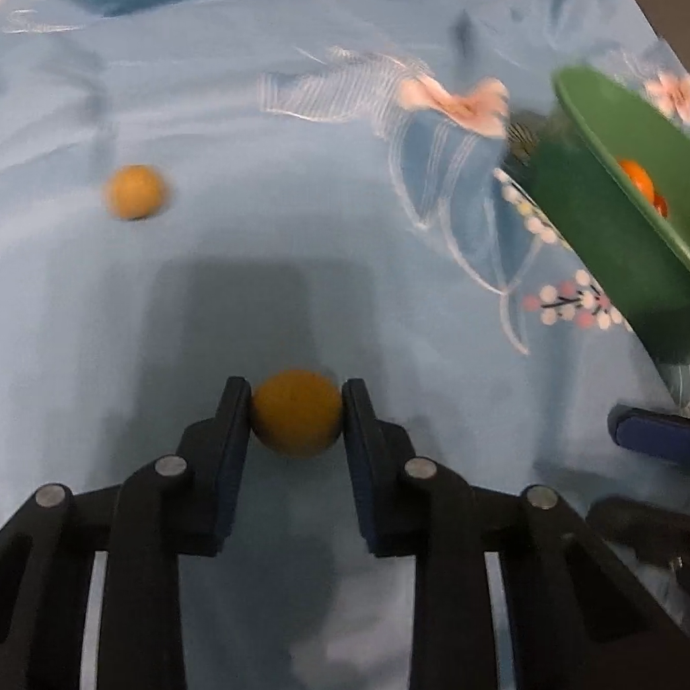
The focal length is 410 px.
### I need the actual distance from the blue floral cloth at x=233, y=135 to the small round tan fruit at x=296, y=414, not the on-screen one. (in cm) Reply in plain English.
I get 14.1 centimeters.

### Of the two, the bowl at x=603, y=226 and the blue floral cloth at x=233, y=135, which one is farther back? Reply in plain English.
The blue floral cloth is farther.

### From this photo, how wide is the small round tan fruit at x=296, y=414 (cm)? Reply in plain English.
Maybe 2.4 centimeters.

